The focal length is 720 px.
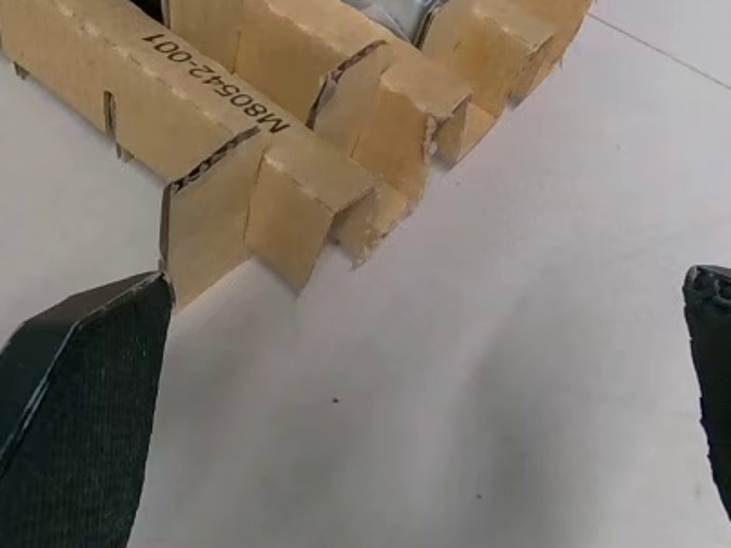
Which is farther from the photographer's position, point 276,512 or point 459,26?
point 459,26

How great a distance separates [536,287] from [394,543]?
0.260 ft

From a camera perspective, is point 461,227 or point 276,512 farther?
point 461,227

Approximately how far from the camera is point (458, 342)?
0.177 metres

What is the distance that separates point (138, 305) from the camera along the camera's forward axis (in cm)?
8.9

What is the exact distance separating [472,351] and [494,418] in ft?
0.058

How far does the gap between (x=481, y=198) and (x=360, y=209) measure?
5.7cm

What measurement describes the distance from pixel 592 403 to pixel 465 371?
3.2 cm

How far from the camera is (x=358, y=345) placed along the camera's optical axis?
17.2cm

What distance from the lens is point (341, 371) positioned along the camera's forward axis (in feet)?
0.548

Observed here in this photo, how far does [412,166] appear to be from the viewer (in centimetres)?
18.7

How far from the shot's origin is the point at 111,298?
83 mm

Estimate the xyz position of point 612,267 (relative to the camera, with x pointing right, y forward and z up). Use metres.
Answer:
(0.070, 0.203, 0.002)

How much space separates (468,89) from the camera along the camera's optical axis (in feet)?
0.614

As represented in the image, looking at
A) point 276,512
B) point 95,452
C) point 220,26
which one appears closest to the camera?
point 95,452

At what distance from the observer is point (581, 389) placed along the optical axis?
17.6 cm

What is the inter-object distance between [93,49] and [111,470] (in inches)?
5.11

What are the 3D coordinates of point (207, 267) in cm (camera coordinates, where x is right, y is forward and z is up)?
(-3.7, 16.7, 0.2)

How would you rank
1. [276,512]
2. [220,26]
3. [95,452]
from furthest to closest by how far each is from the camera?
[220,26]
[276,512]
[95,452]

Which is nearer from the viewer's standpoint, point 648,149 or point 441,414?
point 441,414

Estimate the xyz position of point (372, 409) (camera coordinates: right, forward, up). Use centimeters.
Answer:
(0.2, 16.3, -3.0)

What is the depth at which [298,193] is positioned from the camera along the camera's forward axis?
154 millimetres
